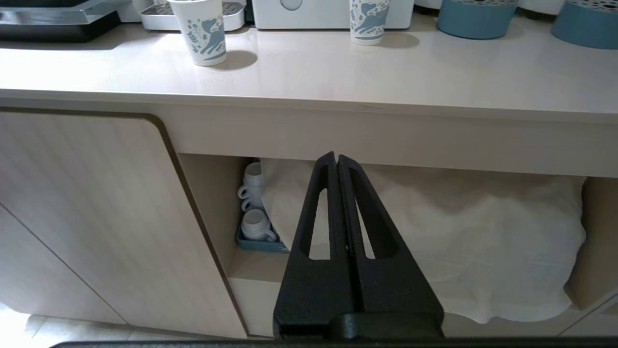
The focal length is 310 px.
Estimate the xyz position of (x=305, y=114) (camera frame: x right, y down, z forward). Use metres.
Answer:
(-0.008, -0.082, 0.414)

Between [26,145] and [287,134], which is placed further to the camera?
[26,145]

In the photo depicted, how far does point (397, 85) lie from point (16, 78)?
55.6 centimetres

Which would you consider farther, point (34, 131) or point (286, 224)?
point (286, 224)

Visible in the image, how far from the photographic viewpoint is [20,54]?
20.78 inches

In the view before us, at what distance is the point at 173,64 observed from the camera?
1.584ft

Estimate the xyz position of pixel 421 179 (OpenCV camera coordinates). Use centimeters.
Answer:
(24.1, 0.6, 69.0)

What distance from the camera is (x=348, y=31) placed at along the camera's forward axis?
22.66 inches

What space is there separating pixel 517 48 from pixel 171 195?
2.069ft

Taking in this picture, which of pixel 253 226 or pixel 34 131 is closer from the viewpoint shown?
pixel 34 131

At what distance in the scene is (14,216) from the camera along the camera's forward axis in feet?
2.223

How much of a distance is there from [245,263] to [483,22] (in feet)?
2.311

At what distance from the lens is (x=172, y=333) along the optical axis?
39.97 inches

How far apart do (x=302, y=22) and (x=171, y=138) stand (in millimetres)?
310

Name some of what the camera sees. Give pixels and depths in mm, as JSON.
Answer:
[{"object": "tray", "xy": [259, 245], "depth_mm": 798}]

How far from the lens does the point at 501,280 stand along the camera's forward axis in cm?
69.4

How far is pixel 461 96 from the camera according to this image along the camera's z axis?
1.315 feet

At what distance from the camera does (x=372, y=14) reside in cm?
49.0
